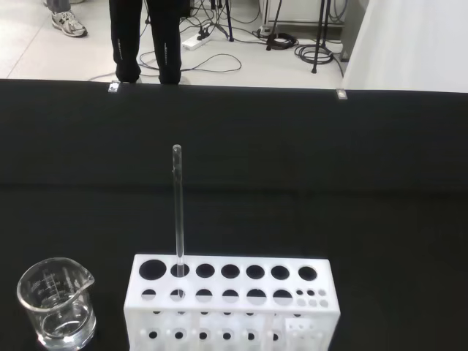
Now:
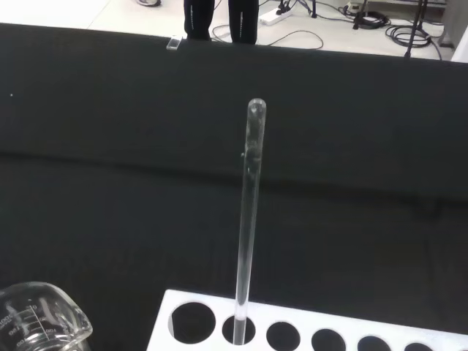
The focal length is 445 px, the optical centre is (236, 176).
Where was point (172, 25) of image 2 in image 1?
[103, 57]
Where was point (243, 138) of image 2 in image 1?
[175, 158]
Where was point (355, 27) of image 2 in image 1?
[267, 48]
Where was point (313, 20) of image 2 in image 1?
[231, 44]
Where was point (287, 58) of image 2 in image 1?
[203, 94]
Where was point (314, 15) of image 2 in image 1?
[232, 39]
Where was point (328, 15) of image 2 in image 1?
[244, 39]
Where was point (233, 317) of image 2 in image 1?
[176, 264]
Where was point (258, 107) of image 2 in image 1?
[177, 148]
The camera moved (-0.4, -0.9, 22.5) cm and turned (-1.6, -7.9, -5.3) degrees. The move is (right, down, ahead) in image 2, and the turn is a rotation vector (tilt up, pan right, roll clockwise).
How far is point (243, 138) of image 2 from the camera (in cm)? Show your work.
In image 1: (175, 158)
Lens distortion: small
Corrected for the turn = (175, 158) rotated by (1.6, 7.9, 5.3) degrees = (239, 143)
Disparity in y = 143 - 138 = 5 px, too small to triangulate
Estimated depth ≈ 57.3 cm
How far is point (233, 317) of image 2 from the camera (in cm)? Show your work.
In image 1: (176, 264)
Lens distortion: small
Corrected for the turn = (176, 264) rotated by (1.6, 7.9, 5.3) degrees = (231, 247)
Disparity in y = 247 - 317 = -70 px
Pixels from centre = 247 - 176 = 71 px
Depth = (focal length × move down - pixels from centre × move ahead) / disparity = (445 × (-0.9) - 71 × 22.5) / (-70) = (-400.5 - 1597.5) / (-70) = -1998 / (-70) = 28.5 cm
